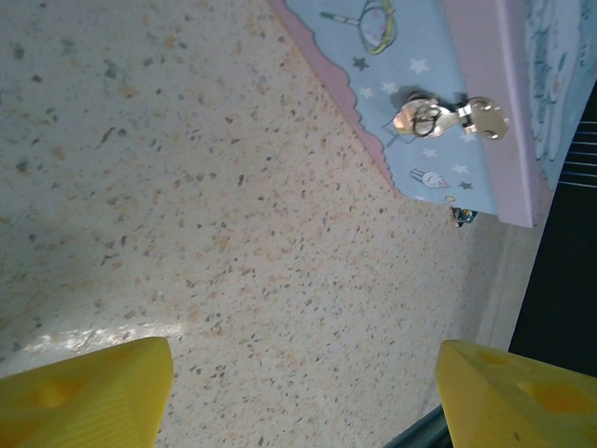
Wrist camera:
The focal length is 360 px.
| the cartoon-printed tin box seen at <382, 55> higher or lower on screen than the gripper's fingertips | higher |
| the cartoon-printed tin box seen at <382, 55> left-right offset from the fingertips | right: 1.0 inches |
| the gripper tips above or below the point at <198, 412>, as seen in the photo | above |
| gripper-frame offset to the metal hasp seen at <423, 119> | right: 1.7 inches, up: 1.8 inches, forward: 2.8 inches |
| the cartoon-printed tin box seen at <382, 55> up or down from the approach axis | up |
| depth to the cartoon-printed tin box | 4.8 inches |
